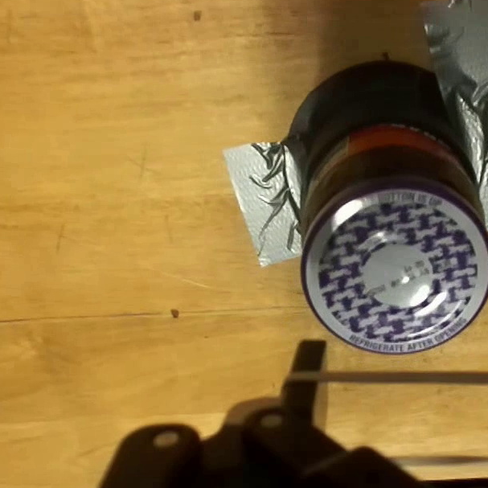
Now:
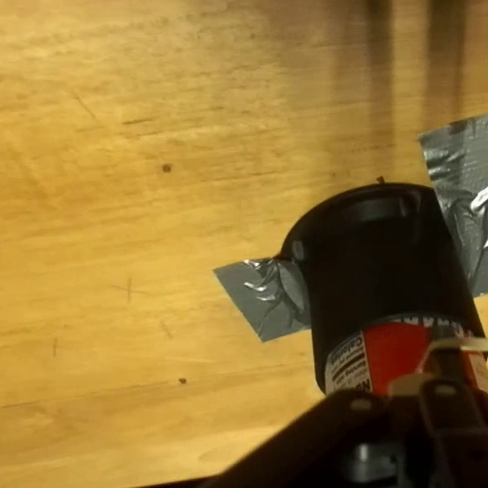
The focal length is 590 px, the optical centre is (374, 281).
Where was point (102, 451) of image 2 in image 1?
[78, 420]
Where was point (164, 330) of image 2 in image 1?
[167, 231]
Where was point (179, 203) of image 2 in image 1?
[202, 58]
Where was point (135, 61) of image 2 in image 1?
out of view
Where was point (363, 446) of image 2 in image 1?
on the gripper
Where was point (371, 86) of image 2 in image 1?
out of view
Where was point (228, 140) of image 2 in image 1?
out of view
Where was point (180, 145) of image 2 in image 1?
out of view
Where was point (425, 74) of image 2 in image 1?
out of view
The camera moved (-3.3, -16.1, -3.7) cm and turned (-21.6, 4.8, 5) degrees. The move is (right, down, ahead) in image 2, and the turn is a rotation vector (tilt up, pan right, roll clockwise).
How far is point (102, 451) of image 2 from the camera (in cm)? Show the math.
In image 1: (78, 420)
Lens distortion: small
Corrected for the turn = (78, 420) rotated by (21.6, -4.8, -5) degrees = (25, 224)
Parallax in y = 224 − 451 = -227 px
Pixels from centre = 224 − 281 = -57 px
Depth = (focal length × move down − pixels from centre × move ahead) / parallax = (590 × (-16.1) − (-57) × (-3.7)) / (-227) = (-9499 − 210.9) / (-227) = -9709.9 / (-227) = 42.8 cm
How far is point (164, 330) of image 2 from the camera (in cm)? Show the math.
In image 1: (167, 231)
Lens distortion: small
Corrected for the turn = (167, 231) rotated by (21.6, -4.8, -5) degrees = (68, 6)
Parallax in y = 6 − 330 = -324 px
Pixels from centre = 6 − 281 = -275 px
Depth = (focal length × move down − pixels from centre × move ahead) / parallax = (590 × (-16.1) − (-275) × (-3.7)) / (-324) = (-9499 − 1017.5) / (-324) = -10516.5 / (-324) = 32.5 cm
